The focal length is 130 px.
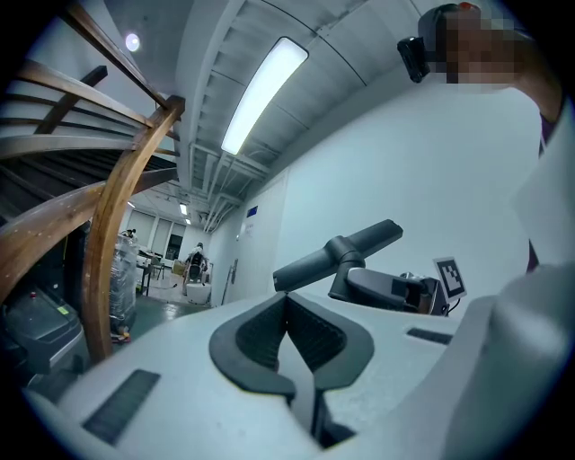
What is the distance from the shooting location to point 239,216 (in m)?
2.497

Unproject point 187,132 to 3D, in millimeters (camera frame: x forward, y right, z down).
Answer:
(1121, -1111, -1079)

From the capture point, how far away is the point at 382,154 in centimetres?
57.0

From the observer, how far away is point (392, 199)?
50.1 centimetres

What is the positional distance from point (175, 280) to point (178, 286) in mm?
687

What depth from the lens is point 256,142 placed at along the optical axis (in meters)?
1.493

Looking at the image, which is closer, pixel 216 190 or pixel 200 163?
pixel 200 163

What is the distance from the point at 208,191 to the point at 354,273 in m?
3.025

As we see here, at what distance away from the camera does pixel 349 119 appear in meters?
0.815

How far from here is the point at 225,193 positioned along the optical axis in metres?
2.395

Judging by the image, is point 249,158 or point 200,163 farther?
point 200,163

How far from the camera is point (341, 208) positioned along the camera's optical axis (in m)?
0.714

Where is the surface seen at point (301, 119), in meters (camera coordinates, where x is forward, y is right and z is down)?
(1.174, 0.149, -1.125)

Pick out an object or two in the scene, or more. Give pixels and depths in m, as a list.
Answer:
- nozzle (341, 255): 0.200 m

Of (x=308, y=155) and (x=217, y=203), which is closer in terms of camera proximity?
(x=308, y=155)

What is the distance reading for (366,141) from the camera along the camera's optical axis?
66.6 centimetres

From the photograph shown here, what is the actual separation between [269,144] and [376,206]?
4.932 ft

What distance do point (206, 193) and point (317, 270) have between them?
293.7 centimetres
